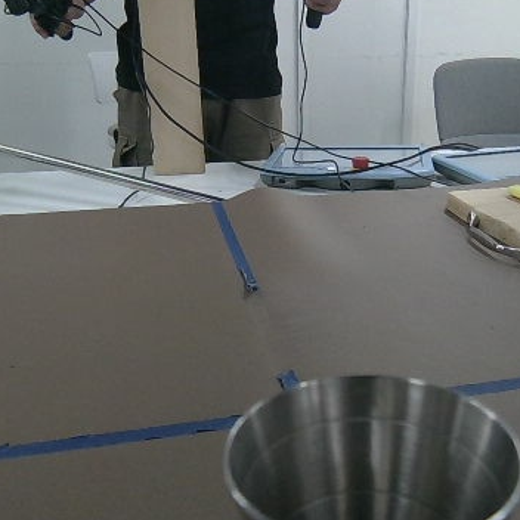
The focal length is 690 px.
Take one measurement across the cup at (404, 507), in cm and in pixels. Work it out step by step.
Actual size ≈ 7.0 cm
Opposite edges: (237, 507), (516, 507)
Size in pixels = 516 − 237 = 279 px
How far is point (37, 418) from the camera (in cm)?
33.2
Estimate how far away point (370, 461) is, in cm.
21.5
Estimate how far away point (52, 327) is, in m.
0.426
